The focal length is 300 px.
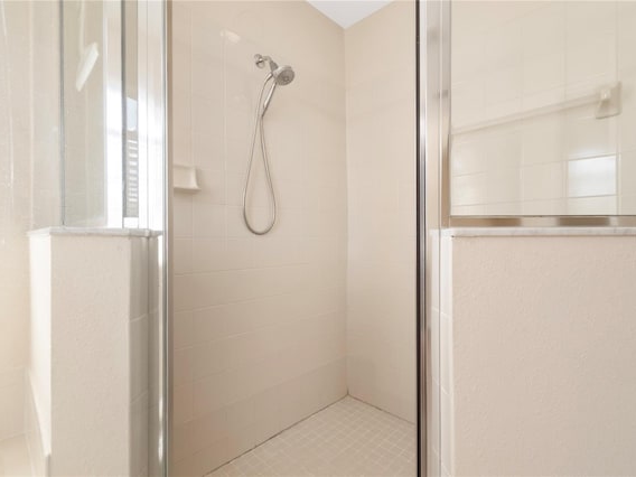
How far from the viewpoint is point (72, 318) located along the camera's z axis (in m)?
0.61

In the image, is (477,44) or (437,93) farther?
(477,44)

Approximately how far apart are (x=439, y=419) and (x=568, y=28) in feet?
4.03

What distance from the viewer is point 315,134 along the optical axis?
158cm

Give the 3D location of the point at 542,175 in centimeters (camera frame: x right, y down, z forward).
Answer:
(70, -20, 94)

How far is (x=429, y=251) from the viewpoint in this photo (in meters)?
0.62

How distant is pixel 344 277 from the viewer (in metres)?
1.74

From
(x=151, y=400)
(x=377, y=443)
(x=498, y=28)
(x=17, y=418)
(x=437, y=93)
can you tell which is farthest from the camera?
(x=377, y=443)

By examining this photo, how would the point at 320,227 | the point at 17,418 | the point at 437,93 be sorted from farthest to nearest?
1. the point at 320,227
2. the point at 17,418
3. the point at 437,93

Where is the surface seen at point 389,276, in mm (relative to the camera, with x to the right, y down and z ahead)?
(366, 193, 1563)

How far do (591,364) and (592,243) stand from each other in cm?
21

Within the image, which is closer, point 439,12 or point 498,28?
point 439,12

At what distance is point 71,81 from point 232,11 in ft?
2.24

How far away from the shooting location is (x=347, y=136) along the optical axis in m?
1.74

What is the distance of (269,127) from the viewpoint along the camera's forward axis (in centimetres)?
137

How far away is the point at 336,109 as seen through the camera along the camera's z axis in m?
1.70

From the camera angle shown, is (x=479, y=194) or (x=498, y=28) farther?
(x=498, y=28)

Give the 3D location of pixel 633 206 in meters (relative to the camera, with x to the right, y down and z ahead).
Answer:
(0.70, -0.07, 0.67)

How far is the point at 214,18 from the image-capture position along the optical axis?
1.20 meters

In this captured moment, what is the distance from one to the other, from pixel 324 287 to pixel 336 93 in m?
1.08

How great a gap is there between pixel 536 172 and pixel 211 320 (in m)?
1.24

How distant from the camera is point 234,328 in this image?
4.11 feet

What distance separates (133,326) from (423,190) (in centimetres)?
70
